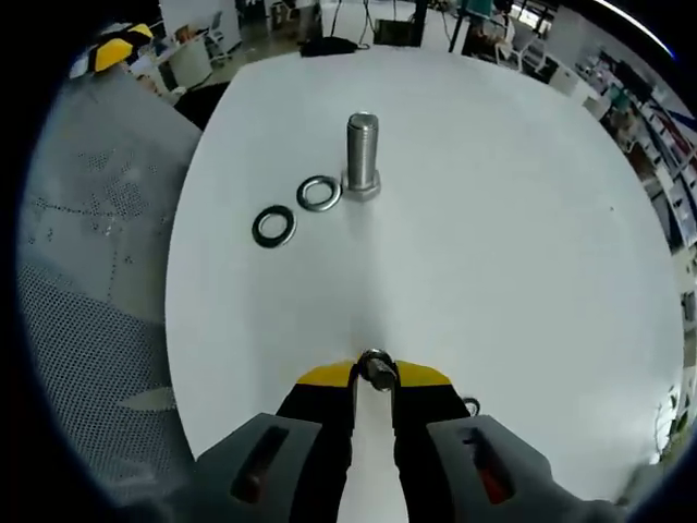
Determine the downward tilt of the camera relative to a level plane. 69°
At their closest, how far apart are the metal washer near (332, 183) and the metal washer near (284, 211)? 9 millimetres
